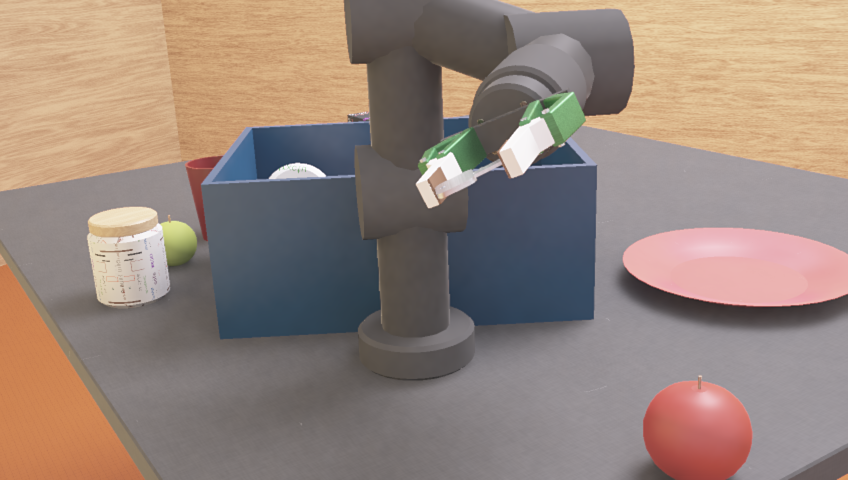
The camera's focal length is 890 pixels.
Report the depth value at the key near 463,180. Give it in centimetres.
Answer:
52.8 cm
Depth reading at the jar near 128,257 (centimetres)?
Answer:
101.8 cm
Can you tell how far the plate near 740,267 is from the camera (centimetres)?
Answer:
107.5 cm
